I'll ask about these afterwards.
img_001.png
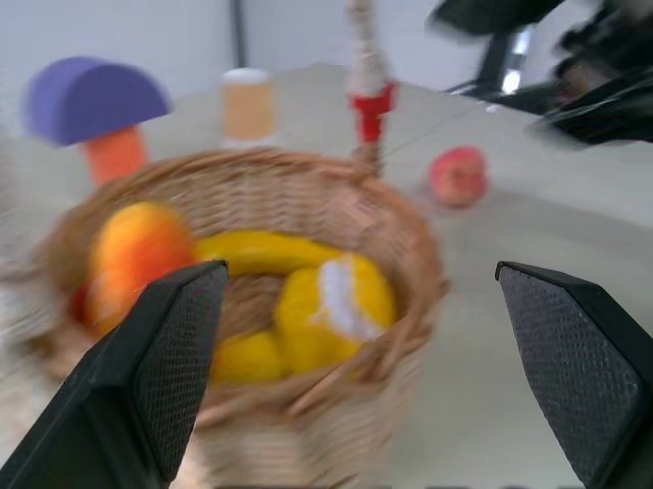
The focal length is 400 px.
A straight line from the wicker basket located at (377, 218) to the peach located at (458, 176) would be 17.7 cm long.
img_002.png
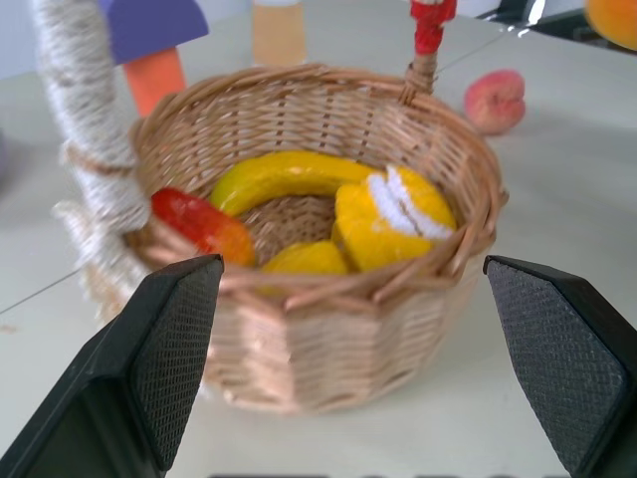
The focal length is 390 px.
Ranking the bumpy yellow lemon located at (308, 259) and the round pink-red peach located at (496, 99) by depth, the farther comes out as the round pink-red peach.
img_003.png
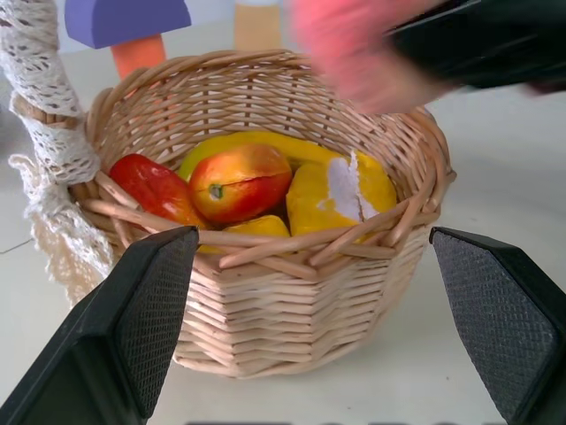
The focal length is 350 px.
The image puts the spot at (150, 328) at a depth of 7.0 cm.
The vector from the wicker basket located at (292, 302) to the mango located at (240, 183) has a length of 8.7 cm.
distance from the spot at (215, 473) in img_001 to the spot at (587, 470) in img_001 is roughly 13.0 cm
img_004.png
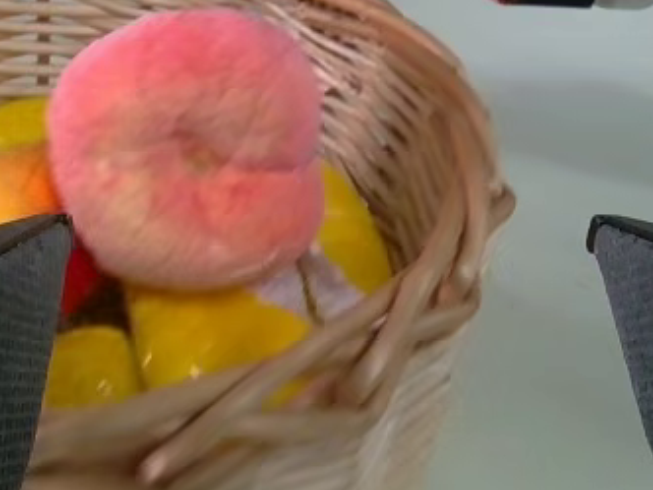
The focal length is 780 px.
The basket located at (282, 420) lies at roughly 11.3 cm from the camera.
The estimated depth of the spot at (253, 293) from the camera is 18.4 cm.
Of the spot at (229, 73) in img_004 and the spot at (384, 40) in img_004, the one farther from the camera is the spot at (384, 40) in img_004.
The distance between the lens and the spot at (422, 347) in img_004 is 12.9 cm.
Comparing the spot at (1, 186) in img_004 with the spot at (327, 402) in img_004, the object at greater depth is the spot at (1, 186) in img_004.
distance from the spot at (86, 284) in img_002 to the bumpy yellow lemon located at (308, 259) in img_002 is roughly 10.8 cm
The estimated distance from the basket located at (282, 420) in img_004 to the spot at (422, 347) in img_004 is 2.8 cm.
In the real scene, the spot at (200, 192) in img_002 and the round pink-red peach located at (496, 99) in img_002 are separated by 29.0 cm, point to point.
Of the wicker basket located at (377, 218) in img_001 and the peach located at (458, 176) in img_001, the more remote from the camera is the peach.
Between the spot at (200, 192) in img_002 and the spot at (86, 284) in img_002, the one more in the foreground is the spot at (86, 284) in img_002.
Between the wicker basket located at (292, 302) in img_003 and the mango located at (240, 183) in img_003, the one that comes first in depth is the wicker basket.
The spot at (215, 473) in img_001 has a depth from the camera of 15.2 cm.
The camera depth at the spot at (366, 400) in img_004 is 12.1 cm.
